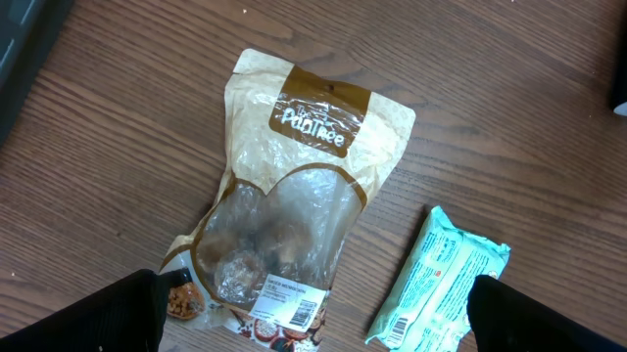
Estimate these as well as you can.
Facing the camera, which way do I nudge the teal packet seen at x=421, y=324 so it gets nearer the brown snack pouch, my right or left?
right
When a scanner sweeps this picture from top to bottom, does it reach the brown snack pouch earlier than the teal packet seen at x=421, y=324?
yes
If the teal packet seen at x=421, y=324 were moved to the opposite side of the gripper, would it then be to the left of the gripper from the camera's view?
yes
